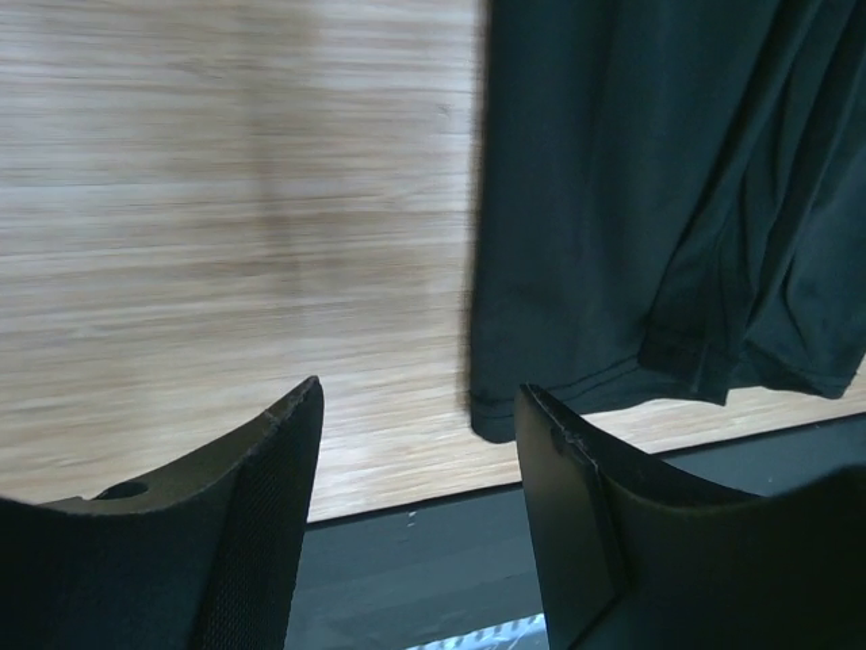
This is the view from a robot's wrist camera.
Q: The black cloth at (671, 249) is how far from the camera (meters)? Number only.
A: 0.195
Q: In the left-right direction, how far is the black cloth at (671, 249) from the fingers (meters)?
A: right: 0.091
